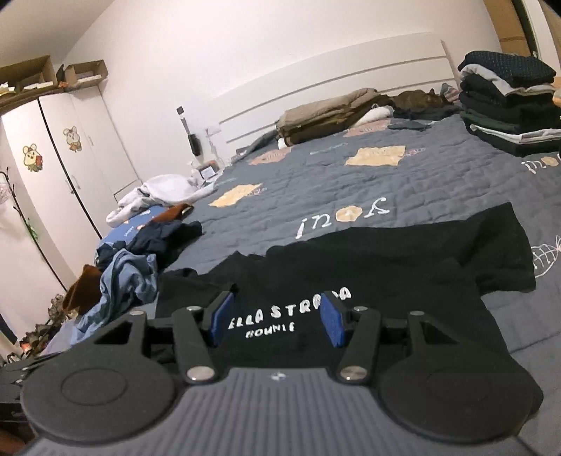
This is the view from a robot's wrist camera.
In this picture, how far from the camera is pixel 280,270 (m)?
0.400 m.
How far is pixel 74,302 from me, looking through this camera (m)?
0.552 m.
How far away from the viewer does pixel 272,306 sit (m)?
0.363 m.
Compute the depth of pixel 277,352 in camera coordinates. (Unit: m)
0.291 m.
